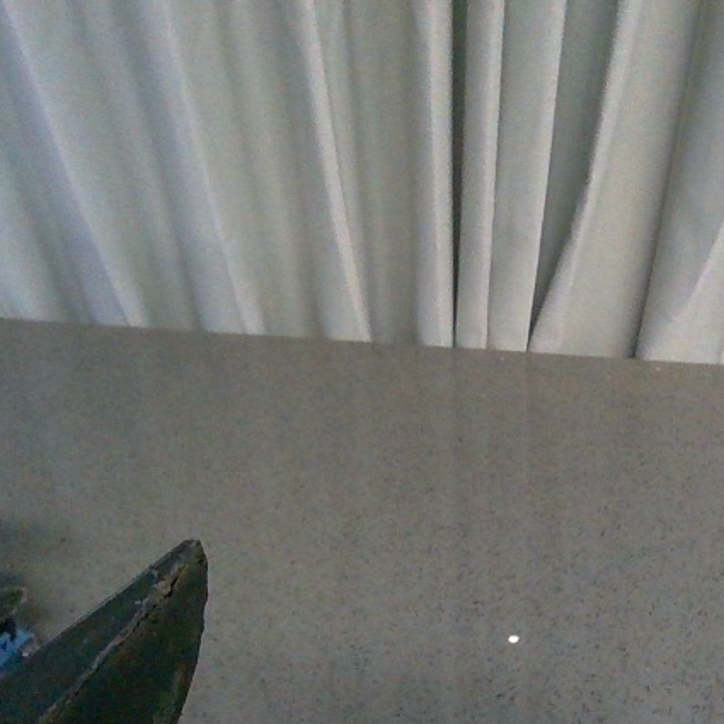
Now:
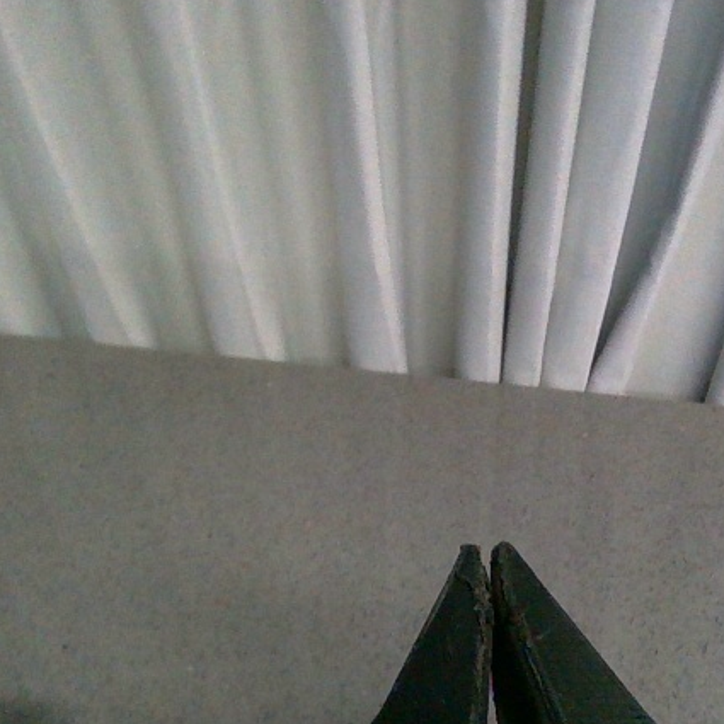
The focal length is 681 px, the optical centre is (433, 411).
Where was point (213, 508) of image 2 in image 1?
[194, 442]
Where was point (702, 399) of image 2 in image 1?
[631, 356]
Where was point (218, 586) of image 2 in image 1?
[195, 497]
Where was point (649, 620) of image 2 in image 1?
[559, 515]
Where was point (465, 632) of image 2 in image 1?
on the gripper
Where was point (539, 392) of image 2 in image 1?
[485, 352]
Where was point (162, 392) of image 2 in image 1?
[154, 360]
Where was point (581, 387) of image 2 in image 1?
[523, 347]
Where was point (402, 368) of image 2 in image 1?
[367, 339]
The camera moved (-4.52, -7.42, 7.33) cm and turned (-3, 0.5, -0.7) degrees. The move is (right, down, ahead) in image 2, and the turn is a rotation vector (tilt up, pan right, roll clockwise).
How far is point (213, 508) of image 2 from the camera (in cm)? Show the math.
Same point in image 1: (194, 442)
Lens distortion: small
Without the rotation = (194, 442) rotated by (3, -0.5, 0.7) degrees = (187, 403)
Disparity in y = 403 - 508 = -105 px
Pixels from centre = 403 - 411 = -8 px
Depth = (focal length · move down - pixels from centre · move ahead) / disparity = (681 · (-7.42) - (-8) · 7.33) / (-105) = (-5053.02 - (-58.64)) / (-105) = -4994.38 / (-105) = 47.6 cm
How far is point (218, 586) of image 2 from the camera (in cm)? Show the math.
Same point in image 1: (195, 497)
Lens distortion: small
Without the rotation = (195, 497) rotated by (3, -0.5, 0.7) degrees = (189, 458)
Disparity in y = 458 - 586 = -128 px
Pixels from centre = 458 - 411 = 47 px
Depth = (focal length · move down - pixels from centre · move ahead) / disparity = (681 · (-7.42) - 47 · 7.33) / (-128) = (-5053.02 - 344.51) / (-128) = -5397.53 / (-128) = 42.2 cm
